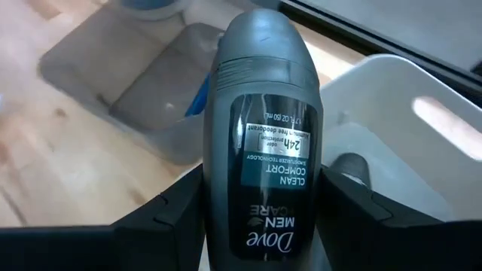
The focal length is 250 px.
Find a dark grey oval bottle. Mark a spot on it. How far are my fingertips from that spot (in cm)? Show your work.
Where the fingertips would meet: pixel (263, 176), depth ~ 10.9 cm
Dark grey oval bottle: pixel (263, 115), depth ~ 7.7 cm
Forward = object depth - fingertip depth = 7.7 - 10.9 = -3.2 cm
Right of the fingertips ~ -0.3 cm
Down from the fingertips ~ -2.4 cm
Straight-line distance = sqrt(forward**2 + right**2 + down**2) = sqrt((-3.2)**2 + (-0.3)**2 + (-2.4)**2) = 4.0 cm
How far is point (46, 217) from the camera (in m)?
0.217
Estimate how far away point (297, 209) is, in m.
0.079
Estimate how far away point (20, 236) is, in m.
0.034
